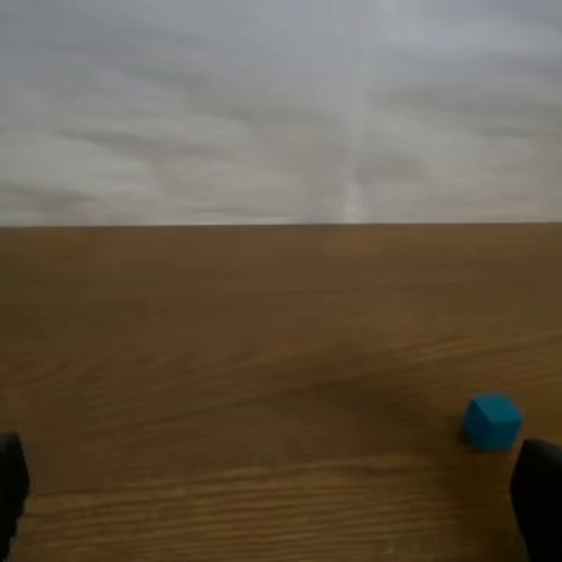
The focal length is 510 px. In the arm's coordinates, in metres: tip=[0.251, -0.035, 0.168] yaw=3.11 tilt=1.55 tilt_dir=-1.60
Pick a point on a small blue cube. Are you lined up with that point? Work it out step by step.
Small blue cube: pixel (492, 422)
Going straight down, the gripper lands: below the image
Gap right in the image ~ 0.151 m
Gap up in the image ~ 0.194 m
Image right, in the arm's axes = (cos(yaw), sin(yaw)) = (cos(3.11), sin(3.11)) = (-1.000, 0.032)
Image up, in the arm's axes = (-sin(yaw), cos(yaw)) = (-0.032, -1.000)
Move = gap right * image right + gap up * image up = 0.151 * (-1.000, 0.032) + 0.194 * (-0.032, -1.000) = (-0.157, -0.189) m
Target = tip + move = (0.251, -0.035) + (-0.157, -0.189) = (0.094, -0.224) m
Length of the move = sqrt((-0.157)**2 + (-0.189)**2) = 0.246 m
Lined up (within 0.02 m)? 0.246 >= 0.02, so no
